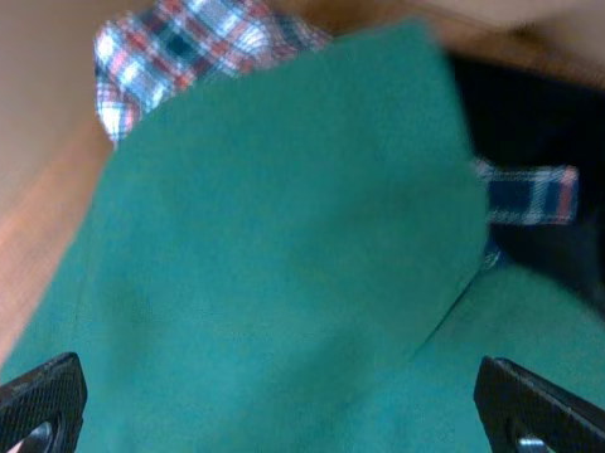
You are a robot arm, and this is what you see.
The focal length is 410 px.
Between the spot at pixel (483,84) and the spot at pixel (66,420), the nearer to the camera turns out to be the spot at pixel (66,420).
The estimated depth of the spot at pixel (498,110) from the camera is 13 inches.
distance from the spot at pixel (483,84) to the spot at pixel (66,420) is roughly 14 inches
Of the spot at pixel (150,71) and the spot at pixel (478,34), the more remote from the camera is the spot at pixel (478,34).
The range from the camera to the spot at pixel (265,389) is 9 inches.
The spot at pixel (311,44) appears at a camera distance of 12 inches.
